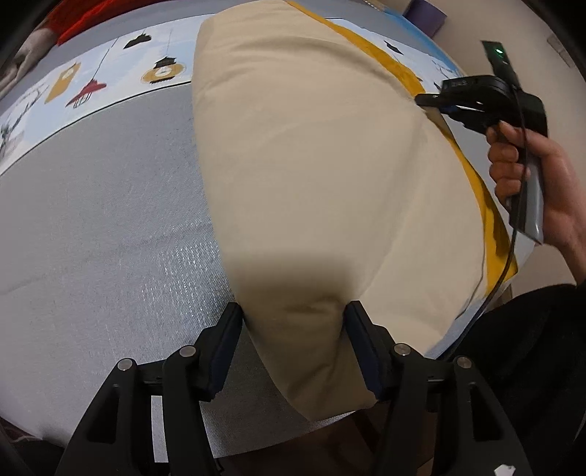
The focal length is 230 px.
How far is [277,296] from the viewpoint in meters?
0.120

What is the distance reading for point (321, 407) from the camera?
0.117m

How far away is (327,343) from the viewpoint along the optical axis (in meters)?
0.118

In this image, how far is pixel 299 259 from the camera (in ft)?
0.407

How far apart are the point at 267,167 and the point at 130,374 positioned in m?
0.129

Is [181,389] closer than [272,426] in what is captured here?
Yes

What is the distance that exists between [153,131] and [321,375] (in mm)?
242

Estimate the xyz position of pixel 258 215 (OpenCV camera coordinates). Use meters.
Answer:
(-0.019, -0.019, 0.127)

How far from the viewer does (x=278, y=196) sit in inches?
5.10

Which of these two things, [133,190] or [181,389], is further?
[133,190]

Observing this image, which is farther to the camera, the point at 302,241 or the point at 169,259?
the point at 169,259

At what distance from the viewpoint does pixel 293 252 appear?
0.124 m

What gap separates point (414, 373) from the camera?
62 millimetres

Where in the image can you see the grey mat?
(92, 238)

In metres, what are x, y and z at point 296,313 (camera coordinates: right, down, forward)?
(0.003, 0.035, 0.117)

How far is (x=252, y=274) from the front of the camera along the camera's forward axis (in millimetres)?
122

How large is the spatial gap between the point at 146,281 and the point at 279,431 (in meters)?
0.161

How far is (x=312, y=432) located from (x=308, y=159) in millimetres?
216
